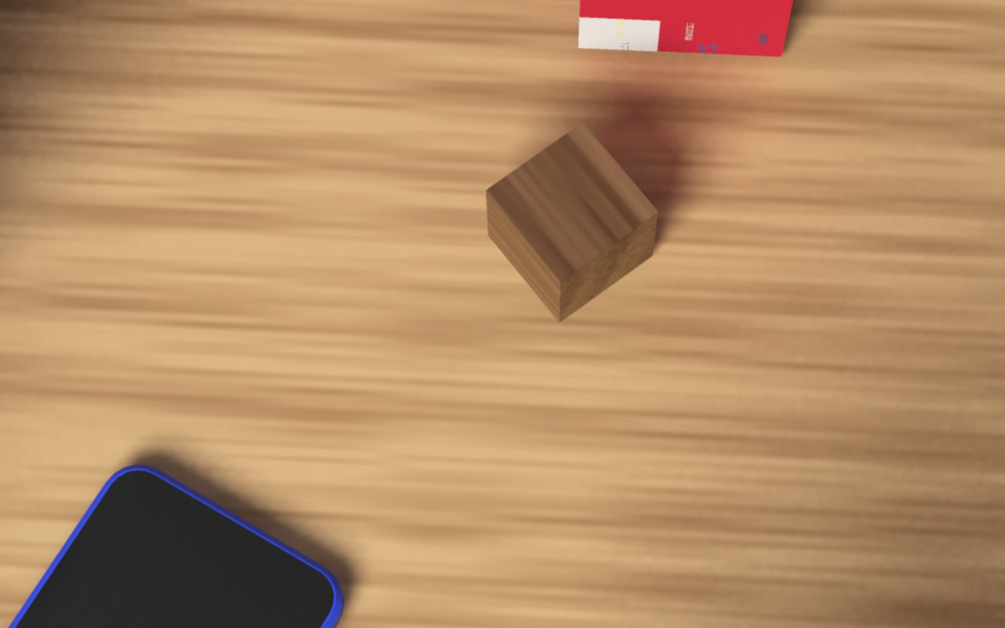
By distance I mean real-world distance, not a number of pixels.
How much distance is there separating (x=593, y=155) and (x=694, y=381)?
65 mm

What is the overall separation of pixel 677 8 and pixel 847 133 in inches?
2.32

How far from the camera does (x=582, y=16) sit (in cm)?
68.9

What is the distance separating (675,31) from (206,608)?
197 mm

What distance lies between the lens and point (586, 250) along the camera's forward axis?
65.5 cm

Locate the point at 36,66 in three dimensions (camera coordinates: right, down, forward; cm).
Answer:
(-12.7, -6.8, 70.8)

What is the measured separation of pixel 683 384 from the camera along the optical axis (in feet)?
2.21

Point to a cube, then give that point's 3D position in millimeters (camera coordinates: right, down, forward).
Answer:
(571, 221), at (17, -23, 657)

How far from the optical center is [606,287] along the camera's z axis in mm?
683

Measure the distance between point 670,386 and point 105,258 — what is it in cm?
15.3

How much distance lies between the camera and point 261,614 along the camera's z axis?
25.49 inches

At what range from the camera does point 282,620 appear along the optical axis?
2.122ft

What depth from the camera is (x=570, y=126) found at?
0.70 metres

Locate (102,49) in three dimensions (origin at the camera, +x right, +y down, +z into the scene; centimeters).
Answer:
(-10.9, -7.2, 71.0)

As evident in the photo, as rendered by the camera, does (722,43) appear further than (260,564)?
Yes

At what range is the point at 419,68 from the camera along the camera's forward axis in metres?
0.71
